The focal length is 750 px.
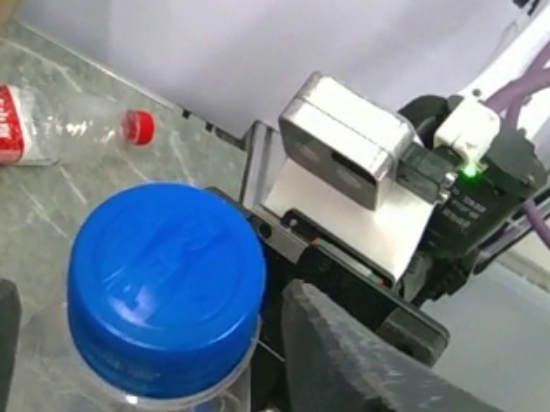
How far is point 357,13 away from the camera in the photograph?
0.78 m

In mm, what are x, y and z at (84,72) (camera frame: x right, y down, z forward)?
(-195, -137, 749)

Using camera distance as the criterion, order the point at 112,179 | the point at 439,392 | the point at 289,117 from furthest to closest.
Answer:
1. the point at 112,179
2. the point at 289,117
3. the point at 439,392

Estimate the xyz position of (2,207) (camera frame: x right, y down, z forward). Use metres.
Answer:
(-0.215, 0.001, 0.571)

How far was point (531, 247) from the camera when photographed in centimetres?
103.1

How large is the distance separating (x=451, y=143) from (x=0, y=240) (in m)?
0.38

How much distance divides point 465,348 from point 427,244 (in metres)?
0.49

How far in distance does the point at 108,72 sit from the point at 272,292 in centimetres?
53.6

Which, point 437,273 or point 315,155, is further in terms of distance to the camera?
point 437,273

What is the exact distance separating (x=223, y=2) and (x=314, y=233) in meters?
0.53

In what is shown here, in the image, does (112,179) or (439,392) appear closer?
(439,392)

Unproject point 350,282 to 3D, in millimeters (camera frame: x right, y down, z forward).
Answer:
(27, 28, 280)

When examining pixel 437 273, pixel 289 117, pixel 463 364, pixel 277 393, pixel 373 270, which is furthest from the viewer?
pixel 463 364

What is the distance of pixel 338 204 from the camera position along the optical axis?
11.55 inches

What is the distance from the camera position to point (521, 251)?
1.02 m

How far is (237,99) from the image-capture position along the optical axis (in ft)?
2.79

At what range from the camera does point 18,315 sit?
14.2 centimetres

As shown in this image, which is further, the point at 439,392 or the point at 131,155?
the point at 131,155

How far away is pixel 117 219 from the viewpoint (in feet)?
0.37

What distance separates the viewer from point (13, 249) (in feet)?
1.81

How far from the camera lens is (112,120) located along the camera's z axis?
666 millimetres

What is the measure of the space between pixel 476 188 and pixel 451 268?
8.9 cm

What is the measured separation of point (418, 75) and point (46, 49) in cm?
38.9
